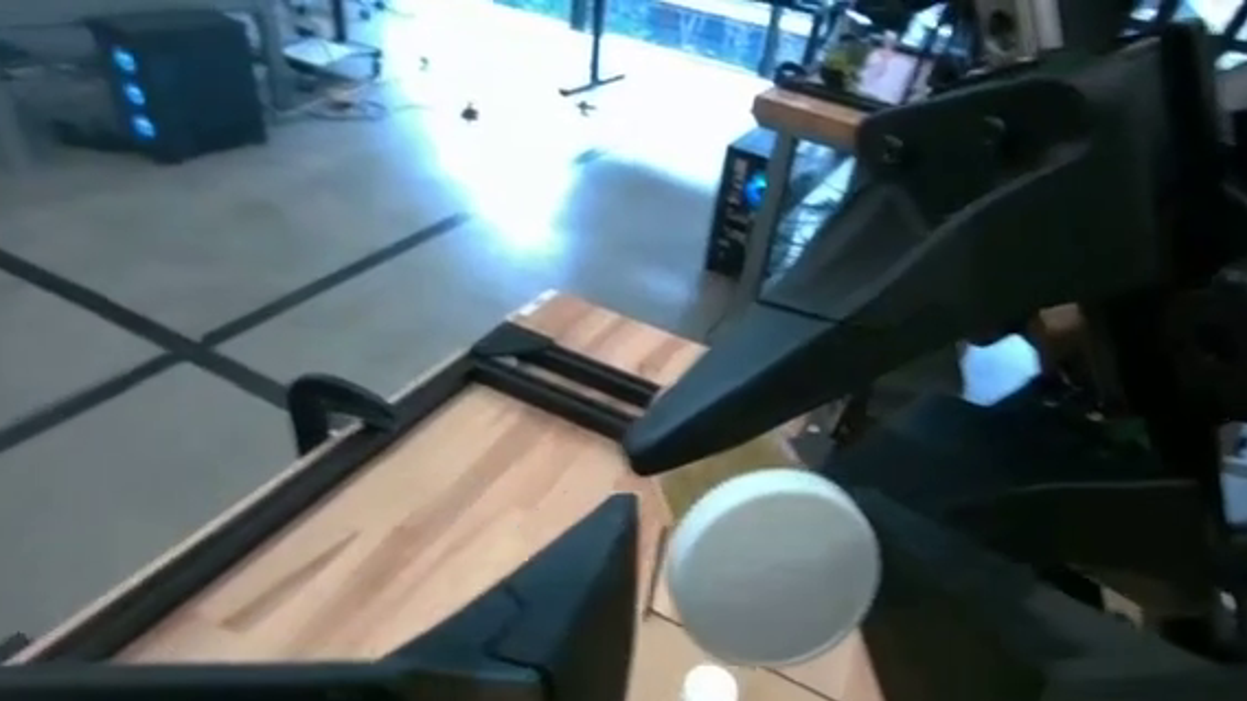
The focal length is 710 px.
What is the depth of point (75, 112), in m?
2.87
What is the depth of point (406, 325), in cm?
220.2
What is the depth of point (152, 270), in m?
2.26
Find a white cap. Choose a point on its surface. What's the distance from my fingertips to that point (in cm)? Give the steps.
Where the fingertips would meet: pixel (741, 525), depth ≈ 11.0 cm
White cap: pixel (708, 682), depth ≈ 34.7 cm
Forward = object depth - fingertip depth = 34.7 - 11.0 = 23.7 cm
Right of the fingertips ≈ 0.6 cm
Down from the fingertips ≈ 11.9 cm
Total distance = √(forward² + right² + down²) = √(23.7² + 0.6² + 11.9²) = 26.5 cm
